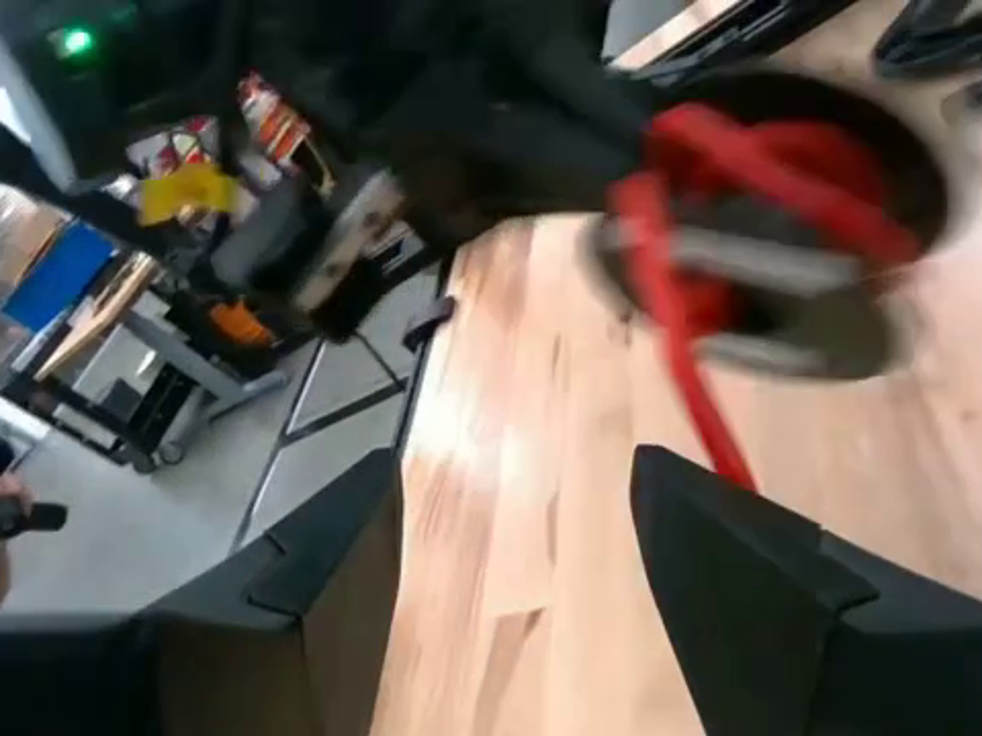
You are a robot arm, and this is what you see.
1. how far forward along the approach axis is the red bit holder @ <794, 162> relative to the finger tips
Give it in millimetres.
30
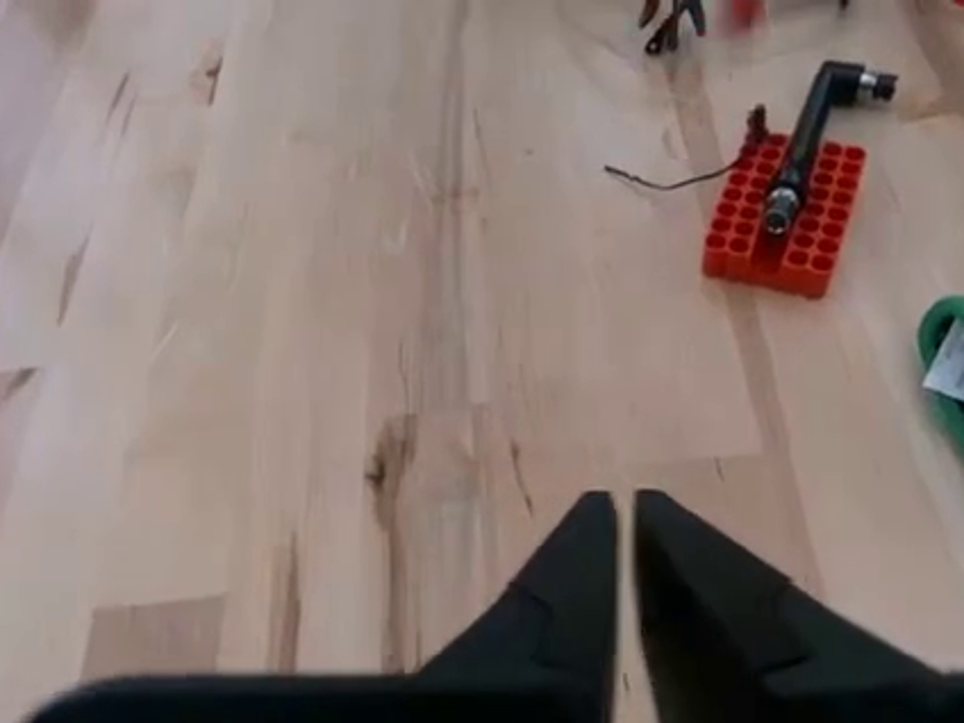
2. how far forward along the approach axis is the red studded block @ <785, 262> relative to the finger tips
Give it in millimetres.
159
